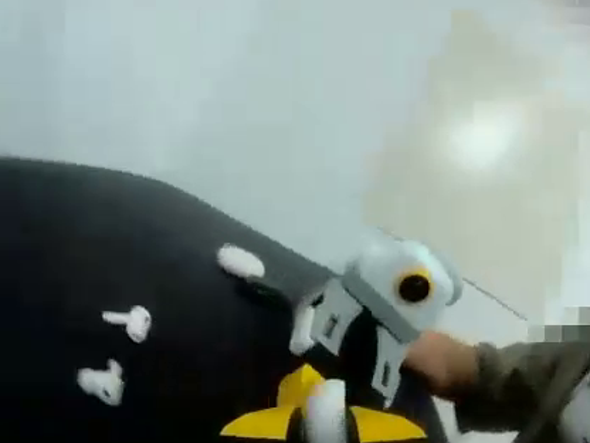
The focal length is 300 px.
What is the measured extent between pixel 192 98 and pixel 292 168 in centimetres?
34.9

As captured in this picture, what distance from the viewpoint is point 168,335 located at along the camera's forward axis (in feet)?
0.58

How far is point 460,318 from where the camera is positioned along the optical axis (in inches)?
27.21

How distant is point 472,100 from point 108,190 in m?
0.87

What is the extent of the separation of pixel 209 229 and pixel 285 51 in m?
0.56

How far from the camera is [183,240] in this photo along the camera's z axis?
1.282 ft

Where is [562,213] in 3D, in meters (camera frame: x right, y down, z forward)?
(0.776, -0.062, 0.625)

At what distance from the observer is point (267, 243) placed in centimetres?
65.6

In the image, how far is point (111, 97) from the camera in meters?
0.50

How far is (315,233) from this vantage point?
2.521 feet

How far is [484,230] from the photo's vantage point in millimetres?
684

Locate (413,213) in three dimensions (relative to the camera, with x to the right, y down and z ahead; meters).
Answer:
(0.297, -0.026, 0.721)

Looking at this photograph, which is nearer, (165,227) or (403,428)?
(403,428)

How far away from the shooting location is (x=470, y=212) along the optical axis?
0.69m

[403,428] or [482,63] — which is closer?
[403,428]

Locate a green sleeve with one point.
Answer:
[528, 388]

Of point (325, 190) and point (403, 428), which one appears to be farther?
point (325, 190)

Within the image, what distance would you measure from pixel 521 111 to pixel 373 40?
464 mm
